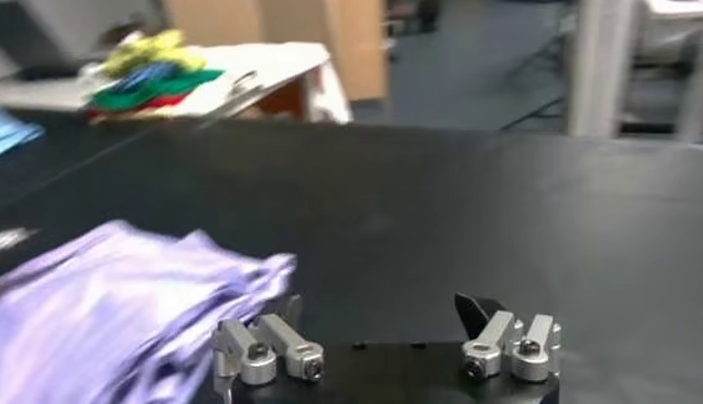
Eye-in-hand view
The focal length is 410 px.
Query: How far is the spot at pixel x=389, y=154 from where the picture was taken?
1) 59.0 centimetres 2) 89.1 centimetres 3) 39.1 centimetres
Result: 1) 59.0 centimetres
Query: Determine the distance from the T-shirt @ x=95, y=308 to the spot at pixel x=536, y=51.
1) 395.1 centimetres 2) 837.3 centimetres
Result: 1) 395.1 centimetres
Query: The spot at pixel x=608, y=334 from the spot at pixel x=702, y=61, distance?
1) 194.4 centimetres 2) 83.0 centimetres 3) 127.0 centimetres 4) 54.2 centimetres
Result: 3) 127.0 centimetres
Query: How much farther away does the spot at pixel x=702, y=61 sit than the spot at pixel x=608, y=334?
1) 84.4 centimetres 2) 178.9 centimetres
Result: 1) 84.4 centimetres
